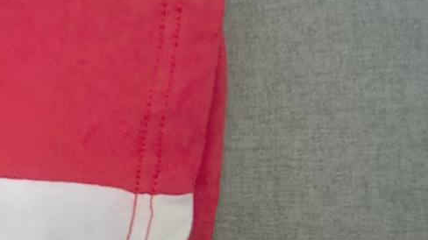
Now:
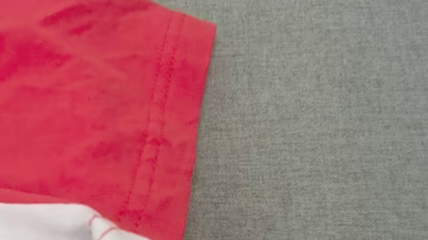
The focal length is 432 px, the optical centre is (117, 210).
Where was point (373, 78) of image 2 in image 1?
out of view
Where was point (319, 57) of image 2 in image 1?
[369, 152]
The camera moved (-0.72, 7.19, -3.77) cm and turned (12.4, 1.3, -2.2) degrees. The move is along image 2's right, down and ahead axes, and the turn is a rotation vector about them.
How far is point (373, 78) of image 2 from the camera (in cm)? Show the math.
In image 1: out of view, so can't triangulate
Estimated depth ≈ 15.8 cm
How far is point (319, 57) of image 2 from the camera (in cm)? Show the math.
In image 1: (369, 152)
Lens distortion: small
With the camera's turn undone = (369, 152) rotated by (-12.4, -1.3, 2.2) degrees = (355, 255)
Parallax in y = 255 - 57 = 198 px
Pixels from centre = 255 - 210 = 45 px
Depth = (focal length * move down - pixels from centre * move ahead) / parallax = (432 * 7.19 - 45 * (-3.77)) / 198 = (3106.08 - (-169.65)) / 198 = 3275.73 / 198 = 16.5 cm
